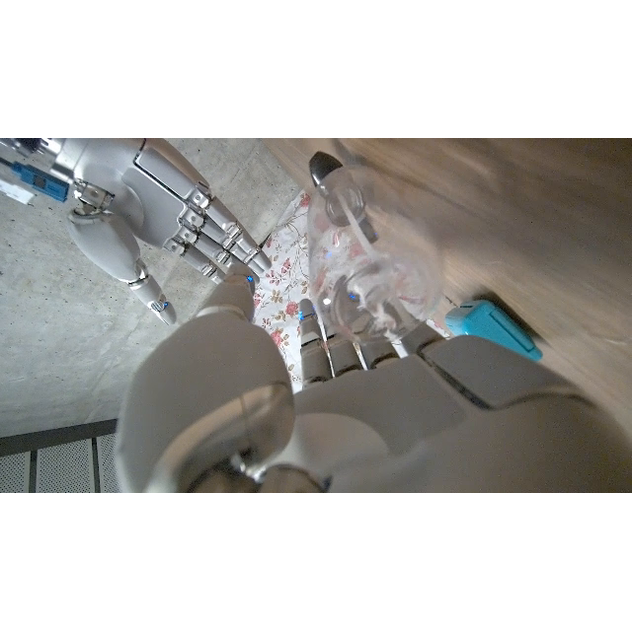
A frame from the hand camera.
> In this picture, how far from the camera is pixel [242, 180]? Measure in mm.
731
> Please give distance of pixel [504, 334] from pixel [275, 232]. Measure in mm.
791
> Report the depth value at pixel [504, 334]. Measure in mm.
148
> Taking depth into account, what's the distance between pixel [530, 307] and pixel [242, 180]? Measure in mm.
819
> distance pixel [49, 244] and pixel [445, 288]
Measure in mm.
907
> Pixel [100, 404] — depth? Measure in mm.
1065
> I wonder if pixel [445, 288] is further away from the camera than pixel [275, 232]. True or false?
False
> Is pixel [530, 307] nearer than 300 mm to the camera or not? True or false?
True
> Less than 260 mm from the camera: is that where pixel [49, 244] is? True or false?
False
